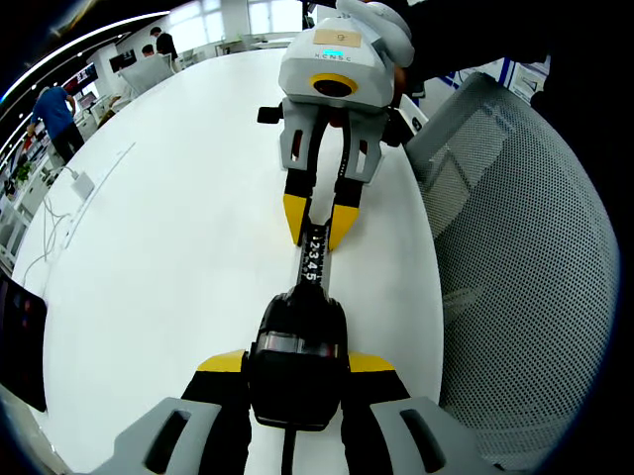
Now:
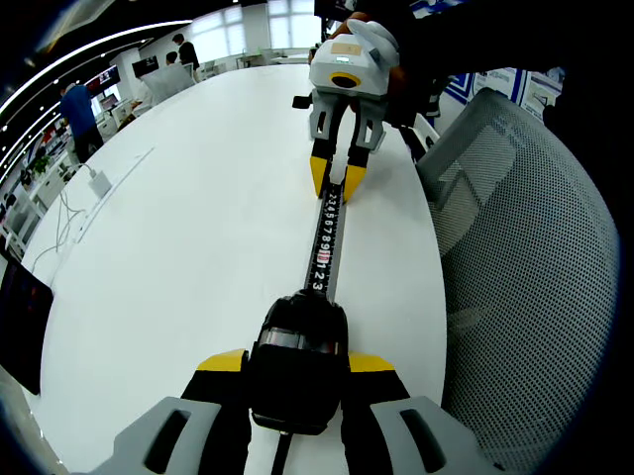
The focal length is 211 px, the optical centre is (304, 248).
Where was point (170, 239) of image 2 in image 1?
[157, 238]
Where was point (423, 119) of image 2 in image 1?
[409, 100]
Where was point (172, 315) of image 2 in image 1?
[166, 316]
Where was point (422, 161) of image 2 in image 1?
[411, 144]
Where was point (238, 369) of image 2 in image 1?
on the gripper
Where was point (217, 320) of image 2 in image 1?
[212, 318]
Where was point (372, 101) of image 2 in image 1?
moved
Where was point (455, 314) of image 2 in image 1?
[447, 295]
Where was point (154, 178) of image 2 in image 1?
[136, 175]
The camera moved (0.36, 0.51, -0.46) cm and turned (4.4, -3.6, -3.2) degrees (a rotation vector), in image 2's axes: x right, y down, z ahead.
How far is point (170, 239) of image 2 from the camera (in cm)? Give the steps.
Match in image 1: (157, 238)
Lens distortion: too large to triangulate
Depth ≈ 21.8 cm
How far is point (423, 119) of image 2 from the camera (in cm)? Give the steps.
Match in image 1: (409, 100)
Lens distortion: too large to triangulate
Depth ≈ 49.2 cm
